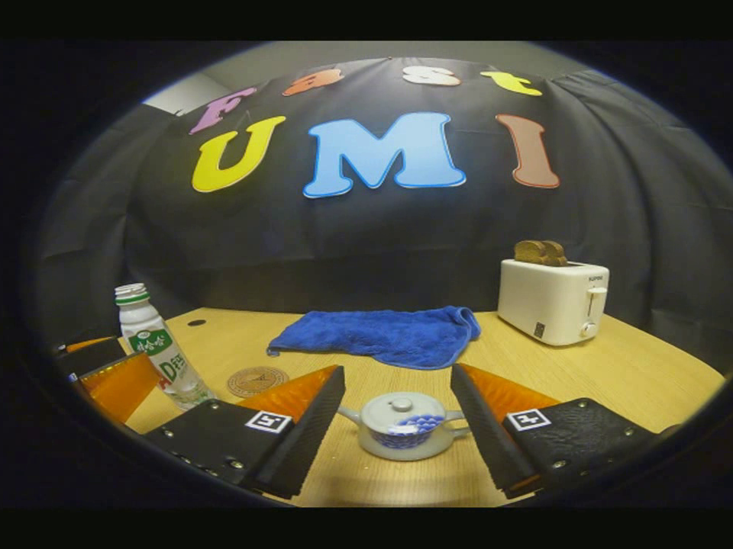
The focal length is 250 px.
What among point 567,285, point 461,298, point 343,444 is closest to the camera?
point 343,444

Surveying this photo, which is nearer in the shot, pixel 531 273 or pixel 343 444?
pixel 343 444

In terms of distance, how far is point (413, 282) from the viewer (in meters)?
0.576

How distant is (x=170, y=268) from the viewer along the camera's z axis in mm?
651

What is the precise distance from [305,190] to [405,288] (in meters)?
0.367

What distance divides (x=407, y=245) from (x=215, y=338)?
485 mm

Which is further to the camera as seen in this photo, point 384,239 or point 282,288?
point 282,288

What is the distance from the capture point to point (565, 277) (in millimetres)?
275

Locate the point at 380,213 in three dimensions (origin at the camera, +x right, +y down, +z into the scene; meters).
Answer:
(0.031, -0.159, 0.553)

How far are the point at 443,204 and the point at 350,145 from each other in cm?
27.3

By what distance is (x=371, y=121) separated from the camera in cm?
50.8

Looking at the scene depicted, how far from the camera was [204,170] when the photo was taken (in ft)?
2.046

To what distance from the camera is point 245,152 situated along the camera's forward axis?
1.947ft

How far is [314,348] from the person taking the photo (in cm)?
38.8

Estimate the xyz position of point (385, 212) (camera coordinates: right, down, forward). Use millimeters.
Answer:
(41, -160, 550)

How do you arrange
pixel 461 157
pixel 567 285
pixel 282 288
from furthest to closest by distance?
pixel 282 288, pixel 461 157, pixel 567 285

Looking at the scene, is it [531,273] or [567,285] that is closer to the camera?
[567,285]

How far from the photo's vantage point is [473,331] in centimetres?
40.2

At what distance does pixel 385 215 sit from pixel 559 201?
42.1 centimetres

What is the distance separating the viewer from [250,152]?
590 millimetres

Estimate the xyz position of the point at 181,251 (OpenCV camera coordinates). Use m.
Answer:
(-0.610, -0.106, 0.662)

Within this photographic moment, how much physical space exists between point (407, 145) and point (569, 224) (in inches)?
17.06

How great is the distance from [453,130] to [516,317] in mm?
484
